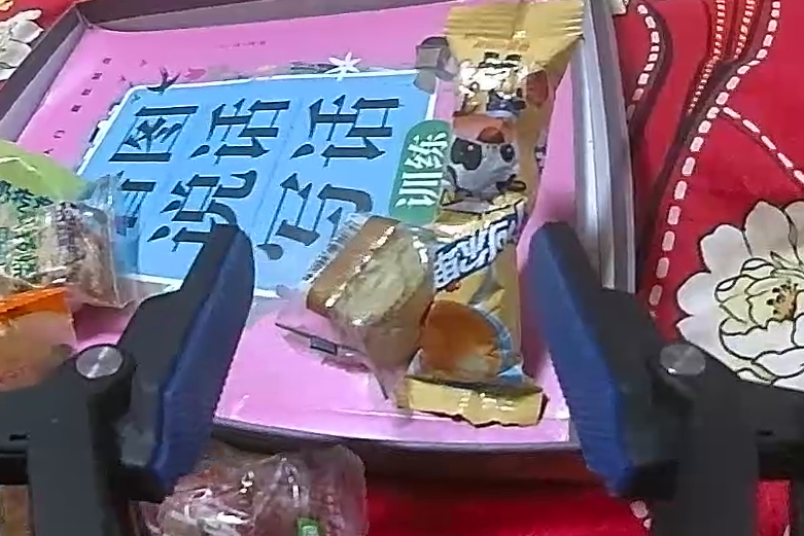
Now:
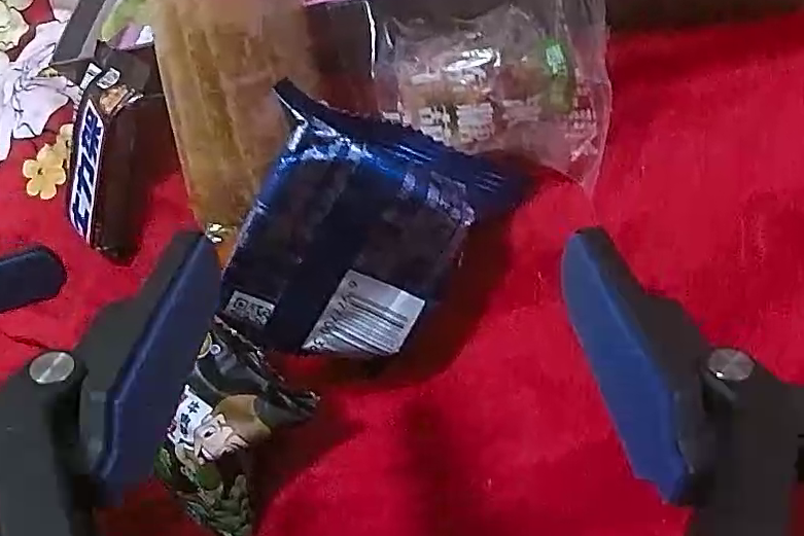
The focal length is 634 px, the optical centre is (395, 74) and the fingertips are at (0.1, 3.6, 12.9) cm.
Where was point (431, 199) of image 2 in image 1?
out of view
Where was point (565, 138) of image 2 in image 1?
out of view
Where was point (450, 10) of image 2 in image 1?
[220, 446]
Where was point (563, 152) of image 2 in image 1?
out of view
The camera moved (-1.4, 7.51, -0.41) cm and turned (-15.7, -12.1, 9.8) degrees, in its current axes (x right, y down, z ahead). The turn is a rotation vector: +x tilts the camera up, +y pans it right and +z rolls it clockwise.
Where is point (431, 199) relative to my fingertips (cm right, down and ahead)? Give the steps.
Match in image 1: out of view, so can't triangulate
Estimated depth ≈ 14.6 cm
Right of the camera = (x − centre x) × depth / focal length = (431 − 395) × 14.6 / 634 = 0.8 cm
Down from the camera = (y − centre y) × depth / focal length = (199 − 74) × 14.6 / 634 = 2.9 cm
From the fingertips = (right, down, depth) − fingertips = (0.8, 2.9, 14.6) − (0.1, 3.6, 12.9) = (0.7, -0.7, 1.7) cm
Between the fingers? no
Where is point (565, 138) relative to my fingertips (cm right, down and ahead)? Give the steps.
Match in image 1: out of view, so can't triangulate
Estimated depth ≈ 14.7 cm
Right of the camera ≈ 4.1 cm
Down from the camera ≈ 1.5 cm
From the fingertips = (right, down, depth) − fingertips = (4.1, 1.5, 14.7) − (0.1, 3.6, 12.9) = (4.0, -2.1, 1.8) cm
Between the fingers? no
